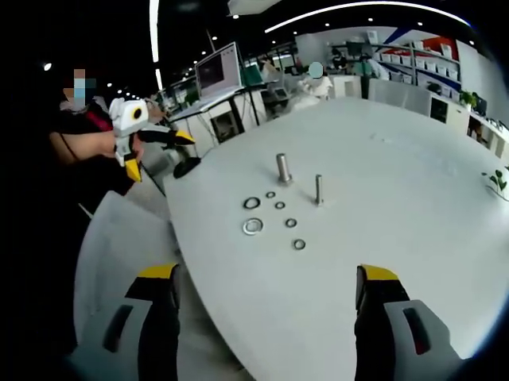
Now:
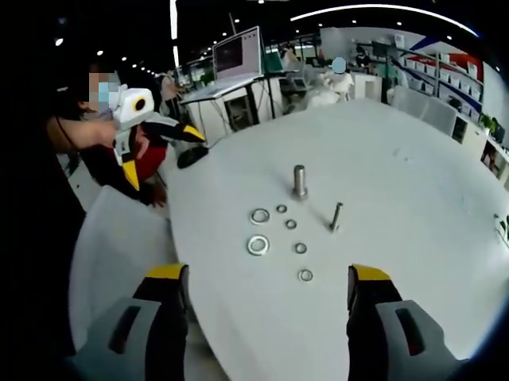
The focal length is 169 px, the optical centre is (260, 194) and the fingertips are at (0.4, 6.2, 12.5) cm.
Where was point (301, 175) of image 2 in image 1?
[284, 161]
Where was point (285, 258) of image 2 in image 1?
[278, 233]
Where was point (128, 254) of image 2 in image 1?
[133, 252]
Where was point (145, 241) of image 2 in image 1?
[149, 240]
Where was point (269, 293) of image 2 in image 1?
[266, 265]
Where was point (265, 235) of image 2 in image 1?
[258, 217]
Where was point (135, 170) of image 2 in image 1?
[137, 168]
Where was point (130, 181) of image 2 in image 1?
[133, 177]
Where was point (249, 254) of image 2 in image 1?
[245, 235]
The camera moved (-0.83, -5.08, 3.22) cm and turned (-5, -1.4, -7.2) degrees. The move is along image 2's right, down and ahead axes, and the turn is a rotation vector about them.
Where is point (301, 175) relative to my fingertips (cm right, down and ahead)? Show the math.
In image 1: (284, 161)
Lens distortion: small
Without the rotation = (284, 161) rotated by (5, 1.4, 7.2) degrees = (294, 149)
Shift in y = 149 − 175 = -26 px
Pixels from centre = 149 − 194 = -45 px
Depth = (focal length × move down − pixels from centre × move ahead) / shift = (169 × (-5.08) − (-45) × 3.22) / (-26) = (-858.52 − (-144.9)) / (-26) = -713.62 / (-26) = 27.4 cm
Right of the camera ≈ 6.9 cm
Down from the camera ≈ -3.3 cm
Offset = (right, down, depth) − fingertips = (6.9, -3.3, 27.4) − (0.4, 6.2, 12.5) = (6.5, -9.5, 14.9) cm
Between the fingers? no
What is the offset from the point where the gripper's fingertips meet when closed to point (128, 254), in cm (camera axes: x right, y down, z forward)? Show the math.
In image 1: (133, 252)
Lens distortion: too large to triangulate
Depth ≈ 20.5 cm
Right of the camera ≈ -22.1 cm
Down from the camera ≈ 10.0 cm
Offset = (right, down, depth) − fingertips = (-22.1, 10.0, 20.5) − (0.4, 6.2, 12.5) = (-22.5, 3.8, 8.0) cm
Between the fingers? no
